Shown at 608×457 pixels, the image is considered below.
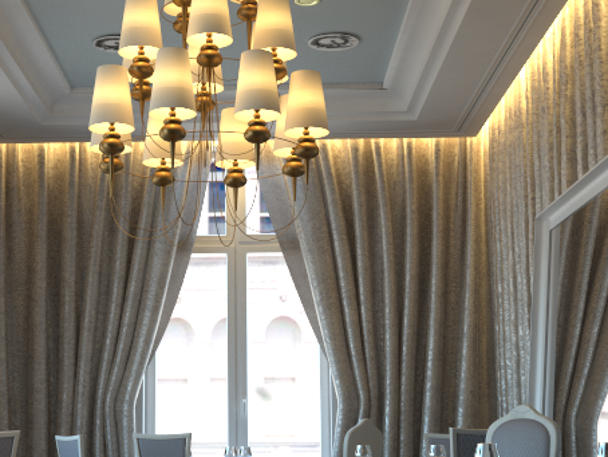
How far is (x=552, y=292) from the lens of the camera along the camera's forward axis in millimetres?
8352

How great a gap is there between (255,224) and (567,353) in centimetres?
1137

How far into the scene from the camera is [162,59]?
6383 millimetres

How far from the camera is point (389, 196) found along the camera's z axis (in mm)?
11958

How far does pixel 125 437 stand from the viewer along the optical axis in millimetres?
11265

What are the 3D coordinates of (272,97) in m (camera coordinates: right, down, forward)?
(-0.17, -0.71, 6.42)

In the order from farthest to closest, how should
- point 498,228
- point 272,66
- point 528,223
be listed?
1. point 498,228
2. point 528,223
3. point 272,66

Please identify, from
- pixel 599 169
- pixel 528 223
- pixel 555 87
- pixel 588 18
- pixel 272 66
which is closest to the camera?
pixel 272 66

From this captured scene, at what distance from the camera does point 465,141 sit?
1221cm

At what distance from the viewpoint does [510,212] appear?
10.9 meters

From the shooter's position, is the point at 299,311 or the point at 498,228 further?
the point at 299,311

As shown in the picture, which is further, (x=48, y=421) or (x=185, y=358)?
(x=185, y=358)

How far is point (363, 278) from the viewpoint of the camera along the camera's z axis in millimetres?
11748

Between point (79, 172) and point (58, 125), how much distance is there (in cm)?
86

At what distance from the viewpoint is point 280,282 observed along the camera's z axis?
1870cm

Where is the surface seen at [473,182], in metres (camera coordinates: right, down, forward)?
(1.68, -0.45, 12.01)

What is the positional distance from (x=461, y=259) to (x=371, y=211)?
1.02 meters

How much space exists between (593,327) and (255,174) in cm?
1214

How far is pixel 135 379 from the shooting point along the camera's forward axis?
37.3 ft

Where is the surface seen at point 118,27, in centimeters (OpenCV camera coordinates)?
(-149, -161, 948)

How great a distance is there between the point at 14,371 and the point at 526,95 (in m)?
5.62

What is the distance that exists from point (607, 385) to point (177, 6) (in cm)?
328

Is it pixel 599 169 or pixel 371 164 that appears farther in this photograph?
pixel 371 164
